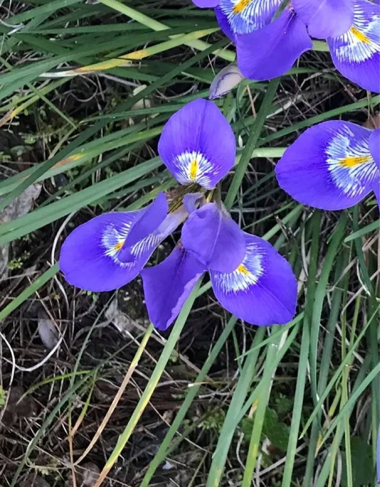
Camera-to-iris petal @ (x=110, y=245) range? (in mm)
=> about 254 millimeters
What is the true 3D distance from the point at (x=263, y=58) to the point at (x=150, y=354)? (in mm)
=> about 157 millimeters
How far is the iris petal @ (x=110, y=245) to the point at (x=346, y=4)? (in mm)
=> about 102 millimeters
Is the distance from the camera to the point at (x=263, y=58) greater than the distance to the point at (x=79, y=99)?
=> no
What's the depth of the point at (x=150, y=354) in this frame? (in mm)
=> about 341 millimeters
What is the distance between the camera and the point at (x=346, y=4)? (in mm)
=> about 220 millimeters
